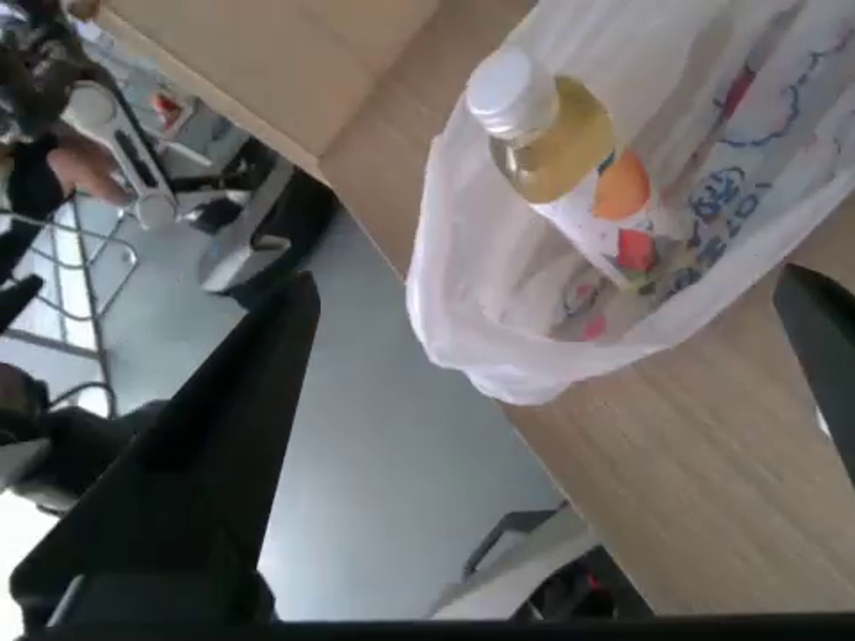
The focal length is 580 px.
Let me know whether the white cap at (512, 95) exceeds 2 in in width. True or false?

false

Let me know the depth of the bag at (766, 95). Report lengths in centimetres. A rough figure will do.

Approximately 38 cm.

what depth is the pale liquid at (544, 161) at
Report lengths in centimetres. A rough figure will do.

It's roughly 28 cm from the lens.

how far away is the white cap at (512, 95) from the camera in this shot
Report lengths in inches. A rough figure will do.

10 in or so.

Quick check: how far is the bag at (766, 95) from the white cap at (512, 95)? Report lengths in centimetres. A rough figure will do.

approx 21 cm

